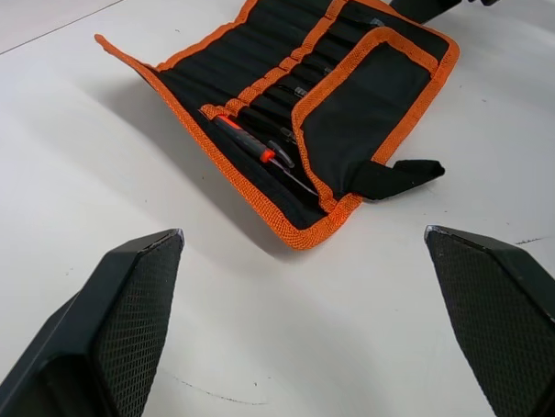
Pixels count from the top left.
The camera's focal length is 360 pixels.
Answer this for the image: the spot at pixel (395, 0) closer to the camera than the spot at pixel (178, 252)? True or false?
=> False
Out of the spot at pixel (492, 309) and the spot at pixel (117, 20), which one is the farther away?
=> The spot at pixel (117, 20)
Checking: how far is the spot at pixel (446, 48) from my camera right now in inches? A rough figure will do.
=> 10 in
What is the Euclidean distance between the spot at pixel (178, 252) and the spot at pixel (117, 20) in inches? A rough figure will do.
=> 10 in
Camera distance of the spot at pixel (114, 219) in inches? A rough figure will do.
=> 7 in
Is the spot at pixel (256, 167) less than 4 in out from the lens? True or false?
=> False
